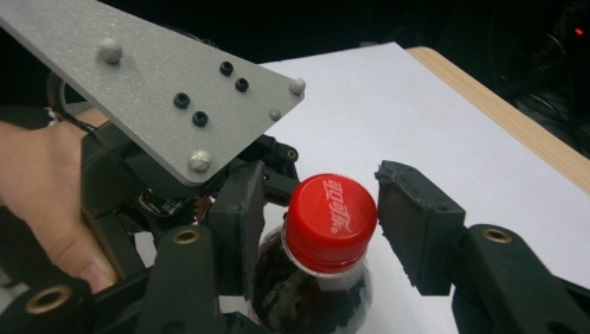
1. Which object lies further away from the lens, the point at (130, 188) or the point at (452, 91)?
the point at (452, 91)
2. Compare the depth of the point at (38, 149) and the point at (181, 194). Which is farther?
the point at (38, 149)
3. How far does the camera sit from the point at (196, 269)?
5.6 cm
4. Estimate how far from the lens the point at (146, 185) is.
11.4 cm
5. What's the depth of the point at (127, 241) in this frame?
11.7 cm
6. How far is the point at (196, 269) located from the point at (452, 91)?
53.1 cm
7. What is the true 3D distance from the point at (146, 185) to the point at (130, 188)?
0.8 cm
